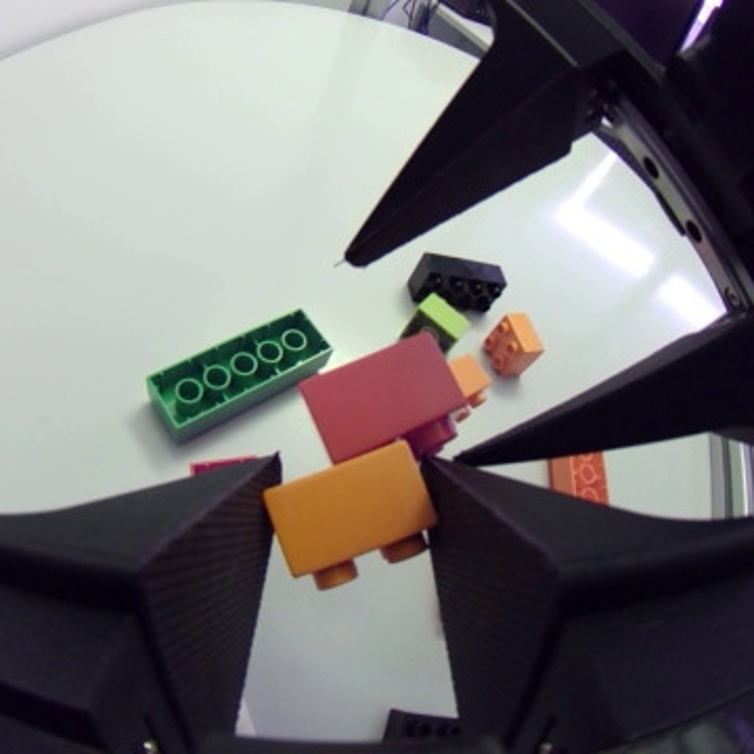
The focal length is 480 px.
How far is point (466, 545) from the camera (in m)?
0.07
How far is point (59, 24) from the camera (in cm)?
44.0
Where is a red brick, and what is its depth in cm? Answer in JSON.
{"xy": [380, 394], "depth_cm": 9.9}
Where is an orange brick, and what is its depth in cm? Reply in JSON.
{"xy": [350, 520], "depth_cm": 8.9}
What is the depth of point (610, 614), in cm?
3.4
